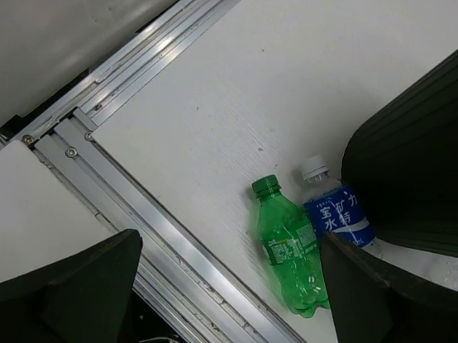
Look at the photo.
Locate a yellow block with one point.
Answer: I don't see a yellow block.
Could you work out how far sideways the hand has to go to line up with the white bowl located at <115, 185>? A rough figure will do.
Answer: I'd need a view that shows the white bowl, and this one doesn't.
